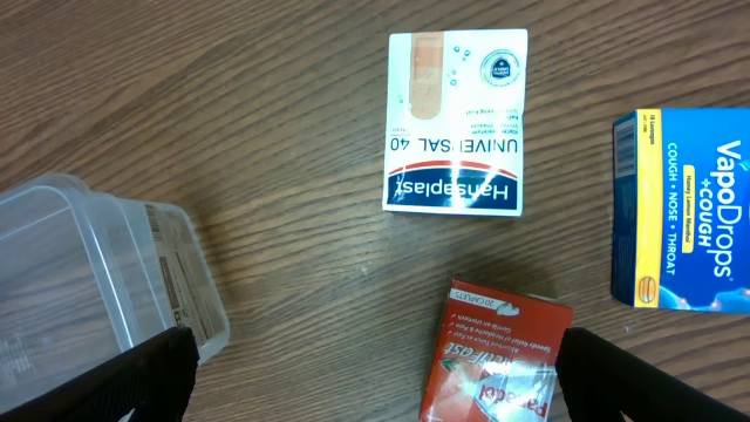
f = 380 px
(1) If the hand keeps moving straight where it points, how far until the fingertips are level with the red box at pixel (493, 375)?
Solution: 0.087 m
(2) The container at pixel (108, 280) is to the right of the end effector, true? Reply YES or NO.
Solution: NO
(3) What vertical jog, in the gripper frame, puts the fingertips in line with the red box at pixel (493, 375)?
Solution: down: 0.106 m
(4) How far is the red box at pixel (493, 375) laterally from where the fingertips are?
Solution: right: 0.070 m
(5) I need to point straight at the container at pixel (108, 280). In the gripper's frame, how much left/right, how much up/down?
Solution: left: 0.125 m, down: 0.034 m
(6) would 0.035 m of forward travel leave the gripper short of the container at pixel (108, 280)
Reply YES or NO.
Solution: YES
